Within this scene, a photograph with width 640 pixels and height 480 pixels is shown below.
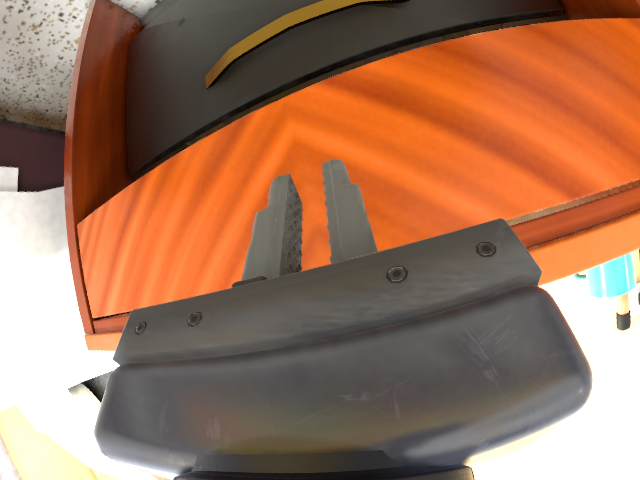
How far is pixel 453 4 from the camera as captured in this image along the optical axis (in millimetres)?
258

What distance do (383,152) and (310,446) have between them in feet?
0.589

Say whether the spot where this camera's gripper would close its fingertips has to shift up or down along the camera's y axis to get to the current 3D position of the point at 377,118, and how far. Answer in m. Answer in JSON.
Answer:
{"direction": "up", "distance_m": 0.053}

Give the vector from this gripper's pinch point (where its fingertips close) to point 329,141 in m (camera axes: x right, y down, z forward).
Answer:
(0.011, -0.039, 0.048)

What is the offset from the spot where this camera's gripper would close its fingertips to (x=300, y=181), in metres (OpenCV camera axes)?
(-0.010, -0.012, 0.056)

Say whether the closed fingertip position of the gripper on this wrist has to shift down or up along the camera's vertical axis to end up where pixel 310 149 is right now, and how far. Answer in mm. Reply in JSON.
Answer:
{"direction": "up", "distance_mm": 35}

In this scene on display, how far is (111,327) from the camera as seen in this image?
0.302 meters

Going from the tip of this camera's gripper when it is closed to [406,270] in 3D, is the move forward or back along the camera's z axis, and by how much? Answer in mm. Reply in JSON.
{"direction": "back", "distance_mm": 92}

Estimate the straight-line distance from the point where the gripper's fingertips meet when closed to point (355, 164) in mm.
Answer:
55

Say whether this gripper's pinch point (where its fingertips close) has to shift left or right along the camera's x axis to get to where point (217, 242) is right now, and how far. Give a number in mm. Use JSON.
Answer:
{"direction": "left", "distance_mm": 79}

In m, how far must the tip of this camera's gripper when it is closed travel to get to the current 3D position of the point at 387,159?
0.064

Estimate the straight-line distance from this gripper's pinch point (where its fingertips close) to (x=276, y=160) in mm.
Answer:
74

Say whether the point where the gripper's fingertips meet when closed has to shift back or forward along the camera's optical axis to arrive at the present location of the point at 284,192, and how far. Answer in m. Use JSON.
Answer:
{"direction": "back", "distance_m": 0.020}

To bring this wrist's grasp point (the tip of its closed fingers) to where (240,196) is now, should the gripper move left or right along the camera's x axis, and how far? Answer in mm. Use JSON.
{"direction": "left", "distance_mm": 58}

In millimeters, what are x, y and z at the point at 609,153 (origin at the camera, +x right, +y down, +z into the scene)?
(199, -60, 132)

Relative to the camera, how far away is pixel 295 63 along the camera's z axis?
329 mm

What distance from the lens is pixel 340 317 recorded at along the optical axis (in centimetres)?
5.8

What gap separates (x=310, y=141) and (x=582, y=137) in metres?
0.196

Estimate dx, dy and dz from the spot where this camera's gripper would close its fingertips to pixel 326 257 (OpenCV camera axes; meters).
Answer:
(0.009, 0.041, 0.051)

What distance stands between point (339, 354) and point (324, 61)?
353 millimetres
